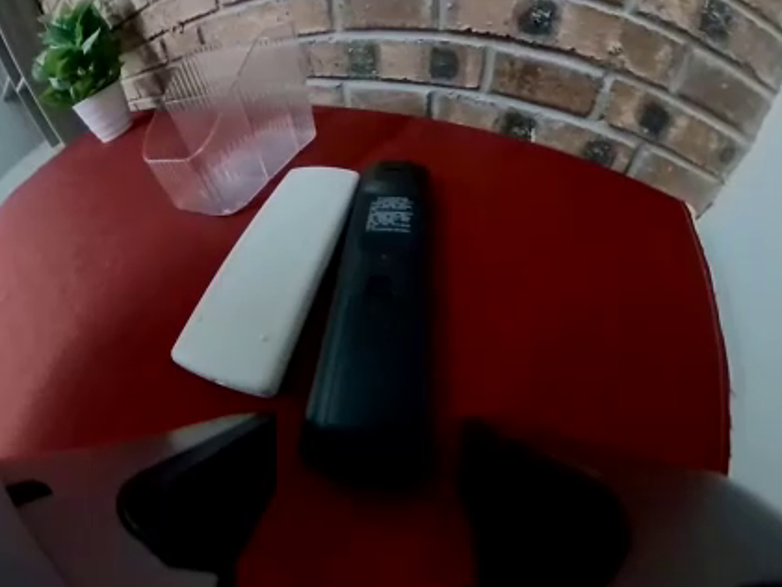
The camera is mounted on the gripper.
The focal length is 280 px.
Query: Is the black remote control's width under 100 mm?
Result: yes
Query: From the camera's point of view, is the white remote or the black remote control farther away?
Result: white remote
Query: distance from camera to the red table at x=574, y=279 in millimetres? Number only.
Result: 147
